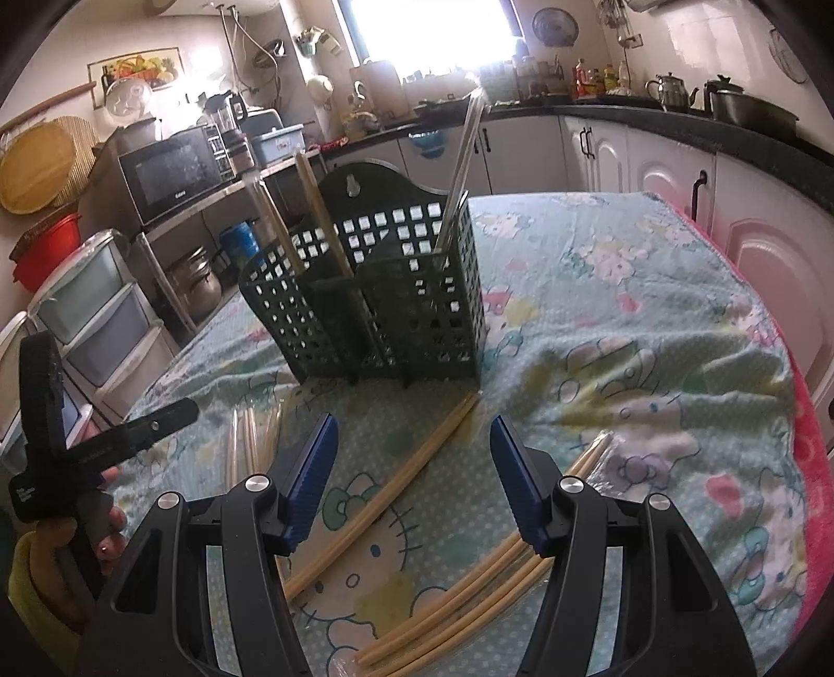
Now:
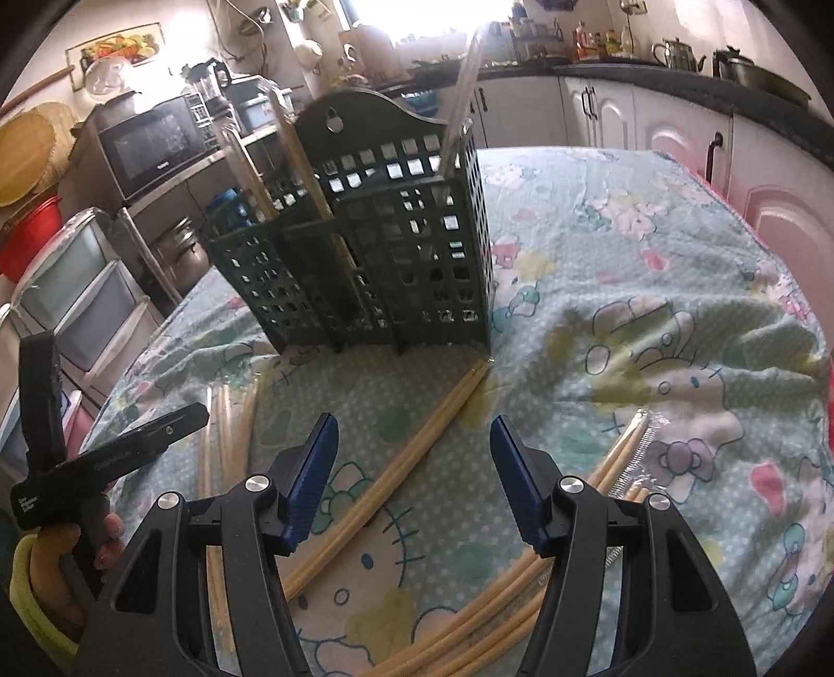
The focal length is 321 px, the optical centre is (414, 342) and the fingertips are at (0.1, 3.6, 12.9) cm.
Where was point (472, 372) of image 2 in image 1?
[464, 401]
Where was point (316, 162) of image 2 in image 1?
[337, 221]
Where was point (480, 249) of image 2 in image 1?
[471, 303]
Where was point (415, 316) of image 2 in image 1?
[418, 356]
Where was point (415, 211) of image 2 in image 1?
[419, 274]
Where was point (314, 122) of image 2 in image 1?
[336, 186]
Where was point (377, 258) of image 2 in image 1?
[388, 309]
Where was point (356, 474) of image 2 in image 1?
[368, 481]
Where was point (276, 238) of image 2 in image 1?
[304, 289]
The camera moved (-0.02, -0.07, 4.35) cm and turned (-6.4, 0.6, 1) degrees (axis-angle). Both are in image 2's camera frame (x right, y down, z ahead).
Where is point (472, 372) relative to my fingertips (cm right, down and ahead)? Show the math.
Same point in image 1: (464, 401)
Lens distortion: small
Corrected for the turn = (464, 401) rotated by (6.4, -0.6, -1) degrees = (461, 364)
Parallax in x = 461 - 472 = -11 px
Pixels from centre = 461 - 414 = 47 px
Depth = (focal length * move right - pixels from centre * move ahead) / parallax = (321 * (-0.02) - 47 * 4.35) / (-11) = (-6.42 - 204.45) / (-11) = -210.87 / (-11) = 19.2 cm
Right of the camera = (x - centre x) * depth / focal length = (472 - 414) * 19.2 / 321 = 3.5 cm
Down from the camera = (y - centre y) * depth / focal length = (372 - 342) * 19.2 / 321 = 1.8 cm
Offset = (right, down, depth) - fingertips = (3.5, 1.8, 19.2) - (0.1, 3.6, 12.9) = (3.4, -1.8, 6.3) cm
Between the fingers? no
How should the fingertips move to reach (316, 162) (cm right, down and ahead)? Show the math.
Same point in image 1: (337, 221)
Lens distortion: too large to triangulate
Depth by eye ≈ 19.4 cm
Right of the camera ≈ -7.0 cm
Down from the camera ≈ -12.8 cm
Offset = (right, down, depth) - fingertips = (-7.0, -12.8, 19.4) - (0.1, 3.6, 12.9) = (-7.1, -16.4, 6.5) cm
Between the fingers? no
